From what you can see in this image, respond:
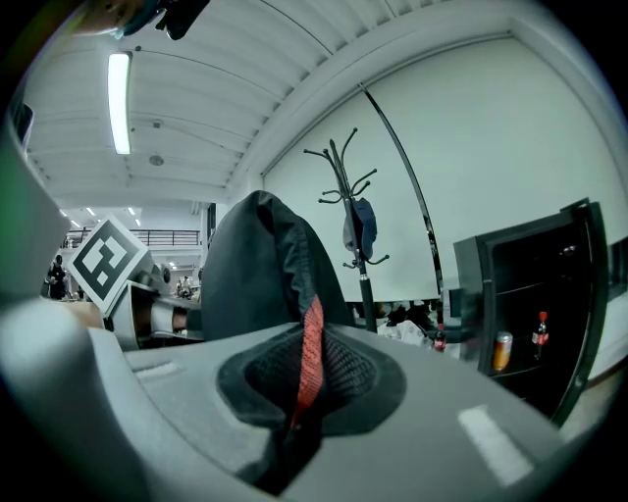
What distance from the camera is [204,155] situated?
1713 millimetres

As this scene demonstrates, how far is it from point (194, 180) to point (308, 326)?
3.27 meters

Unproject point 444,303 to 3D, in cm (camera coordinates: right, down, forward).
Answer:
(110.2, 45.8, 97.8)

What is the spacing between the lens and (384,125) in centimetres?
85.6

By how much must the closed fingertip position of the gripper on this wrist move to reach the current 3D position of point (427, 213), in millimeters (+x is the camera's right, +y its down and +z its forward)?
(664, -266, 627)

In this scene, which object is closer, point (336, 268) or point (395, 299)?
point (395, 299)

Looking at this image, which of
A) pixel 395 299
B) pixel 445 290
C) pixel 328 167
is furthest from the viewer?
pixel 328 167

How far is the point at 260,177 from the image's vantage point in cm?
205.8

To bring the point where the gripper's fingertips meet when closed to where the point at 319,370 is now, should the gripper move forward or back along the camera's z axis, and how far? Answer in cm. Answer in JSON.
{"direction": "back", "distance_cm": 2.4}

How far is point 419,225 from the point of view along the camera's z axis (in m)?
0.77

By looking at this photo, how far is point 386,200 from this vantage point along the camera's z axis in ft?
2.98

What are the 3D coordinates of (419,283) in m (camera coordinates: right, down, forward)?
(0.625, 0.205, 0.769)

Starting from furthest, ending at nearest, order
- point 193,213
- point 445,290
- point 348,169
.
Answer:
point 193,213 → point 348,169 → point 445,290

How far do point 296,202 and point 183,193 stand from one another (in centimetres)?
232.2

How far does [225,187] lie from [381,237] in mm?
3033

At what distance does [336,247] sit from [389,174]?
676 mm

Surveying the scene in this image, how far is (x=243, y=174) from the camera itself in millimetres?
2111

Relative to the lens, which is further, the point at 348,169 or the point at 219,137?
the point at 219,137

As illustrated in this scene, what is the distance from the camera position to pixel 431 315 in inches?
38.23

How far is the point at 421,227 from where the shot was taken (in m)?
0.76

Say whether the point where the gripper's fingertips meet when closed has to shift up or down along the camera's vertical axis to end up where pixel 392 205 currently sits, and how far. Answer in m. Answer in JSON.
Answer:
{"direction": "up", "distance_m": 0.342}

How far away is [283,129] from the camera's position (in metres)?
1.43

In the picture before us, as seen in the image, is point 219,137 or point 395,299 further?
point 219,137

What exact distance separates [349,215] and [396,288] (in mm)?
585

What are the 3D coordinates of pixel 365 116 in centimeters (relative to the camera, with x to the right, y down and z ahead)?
(42.0, -111.3, 95.0)

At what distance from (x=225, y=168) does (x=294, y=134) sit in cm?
145.3

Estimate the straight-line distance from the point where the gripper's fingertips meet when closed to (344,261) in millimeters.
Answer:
1060
